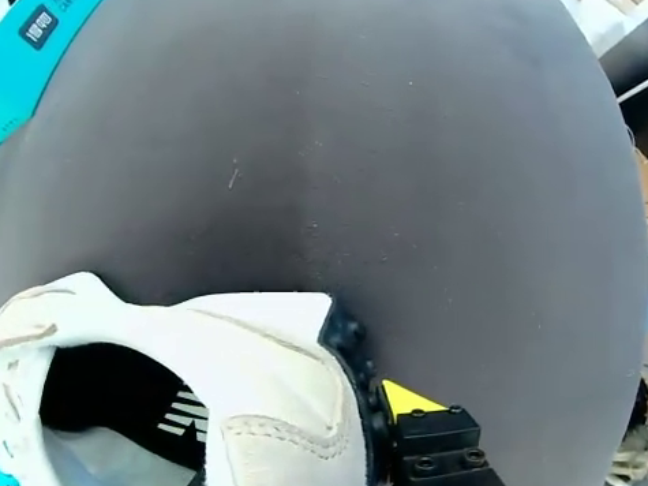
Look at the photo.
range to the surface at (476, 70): 15.6 centimeters.
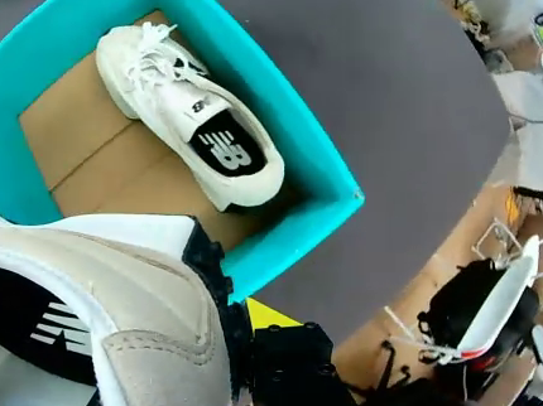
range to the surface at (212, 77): 33.0 centimeters.
